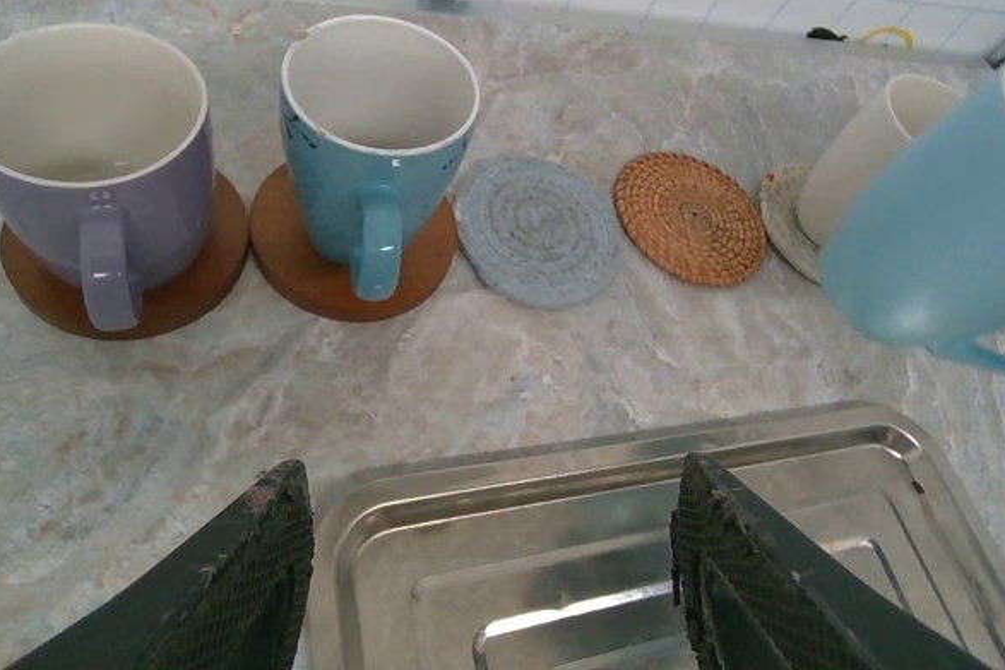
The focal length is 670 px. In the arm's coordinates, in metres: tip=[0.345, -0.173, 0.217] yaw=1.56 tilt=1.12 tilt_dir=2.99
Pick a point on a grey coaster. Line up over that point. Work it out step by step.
Grey coaster: pixel (538, 230)
Where the gripper would land: (346, 648)
Error right in the image: about 0.086 m
Error up in the image: about 0.218 m
Image right, in the arm's axes = (cos(yaw), sin(yaw)) = (cos(1.56), sin(1.56)) = (0.011, 1.000)
Image up, in the arm's axes = (-sin(yaw), cos(yaw)) = (-1.000, 0.011)
Move = error right * image right + error up * image up = 0.086 * (0.011, 1.000) + 0.218 * (-1.000, 0.011) = (-0.217, 0.088) m
New position = tip + move = (0.345, -0.173) + (-0.217, 0.088) = (0.128, -0.085) m
Length of the move = sqrt((-0.217)^2 + 0.088^2) = 0.234 m
Lined up before moving (within 0.02 m)? 0.234 >= 0.02, so no
